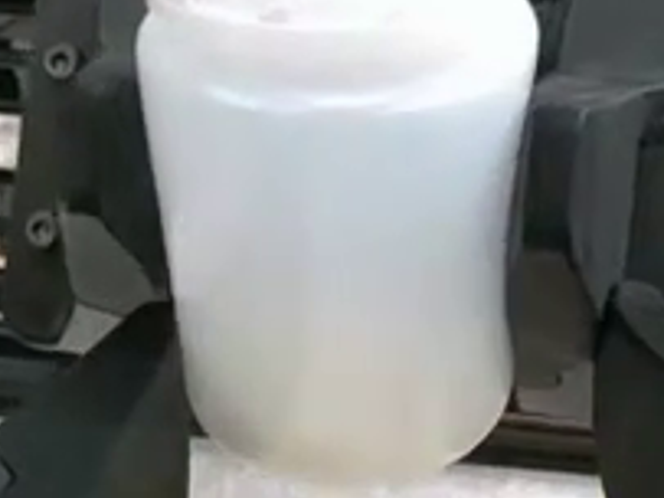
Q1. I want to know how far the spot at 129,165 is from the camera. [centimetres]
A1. 10.9 cm

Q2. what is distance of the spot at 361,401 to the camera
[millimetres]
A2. 98 mm

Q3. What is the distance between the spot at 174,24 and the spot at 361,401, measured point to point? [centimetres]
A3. 3.8 cm

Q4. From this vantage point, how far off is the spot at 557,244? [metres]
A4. 0.091 m

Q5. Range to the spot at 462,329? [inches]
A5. 3.8 in

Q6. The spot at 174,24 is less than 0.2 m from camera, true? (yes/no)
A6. yes

